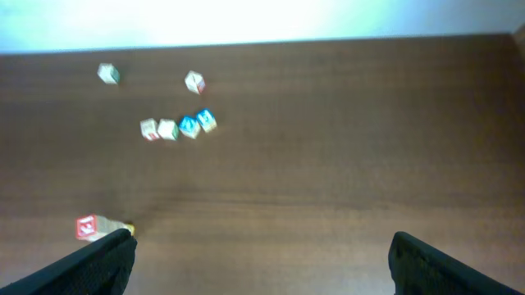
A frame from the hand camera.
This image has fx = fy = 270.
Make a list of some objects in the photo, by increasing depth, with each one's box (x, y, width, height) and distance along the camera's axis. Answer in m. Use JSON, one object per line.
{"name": "white red toy block", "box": [76, 215, 59, 27], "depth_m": 0.396}
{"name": "blue white cube", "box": [179, 116, 21, 22], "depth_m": 0.563}
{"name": "white cube", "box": [158, 119, 21, 21], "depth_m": 0.563}
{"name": "white cube", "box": [140, 119, 20, 22], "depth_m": 0.566}
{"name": "blue white cube", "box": [196, 109, 21, 24], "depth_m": 0.567}
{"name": "white cube", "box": [185, 70, 20, 24], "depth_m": 0.608}
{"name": "white cube", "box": [98, 63, 22, 21], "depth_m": 0.629}

